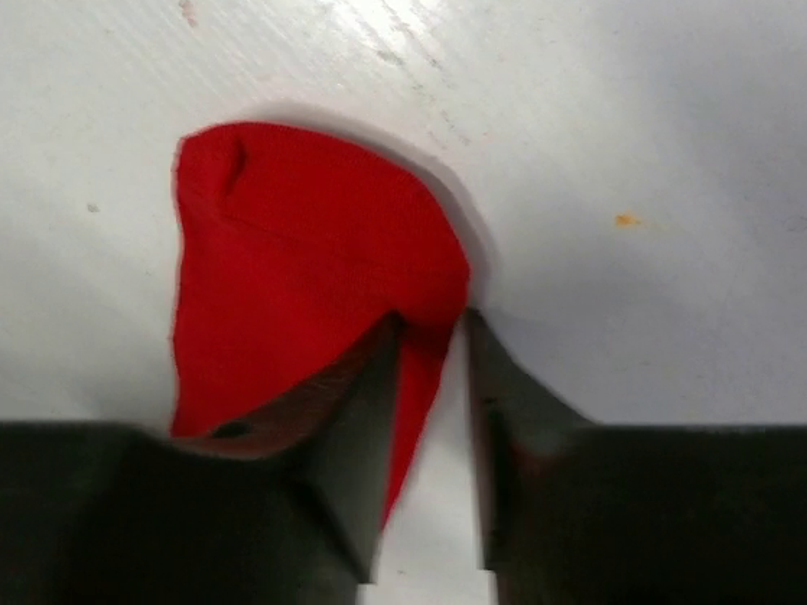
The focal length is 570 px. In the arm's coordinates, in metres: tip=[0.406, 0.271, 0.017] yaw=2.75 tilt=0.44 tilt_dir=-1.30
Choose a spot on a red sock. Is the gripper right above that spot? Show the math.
Red sock: pixel (312, 237)
Going straight down, the gripper lands at: (433, 326)
Gap right in the image ~ -0.030 m
Gap up in the image ~ 0.023 m
Image right, in the arm's axes = (cos(yaw), sin(yaw)) = (cos(2.75), sin(2.75)) = (-0.924, 0.382)
Image up, in the arm's axes = (-sin(yaw), cos(yaw)) = (-0.382, -0.924)
Move = gap right * image right + gap up * image up = -0.030 * (-0.924, 0.382) + 0.023 * (-0.382, -0.924) = (0.019, -0.033) m
Goal = tip + move = (0.406, 0.271) + (0.019, -0.033) = (0.425, 0.238) m
Distance to move = sqrt(0.019**2 + (-0.033)**2) = 0.038 m
Lined up (within 0.02 m)? 0.038 >= 0.02, so no
